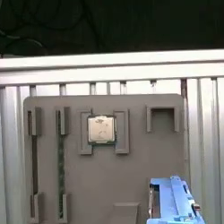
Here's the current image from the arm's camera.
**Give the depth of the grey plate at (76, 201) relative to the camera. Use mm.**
468 millimetres.

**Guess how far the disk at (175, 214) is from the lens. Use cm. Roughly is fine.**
16 centimetres.

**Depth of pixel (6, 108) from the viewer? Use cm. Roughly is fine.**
49 centimetres.

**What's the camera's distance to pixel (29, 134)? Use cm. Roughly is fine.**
46 centimetres.

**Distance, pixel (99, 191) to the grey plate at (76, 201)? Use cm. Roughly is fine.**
3 centimetres.

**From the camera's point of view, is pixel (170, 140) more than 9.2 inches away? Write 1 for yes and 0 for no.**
1

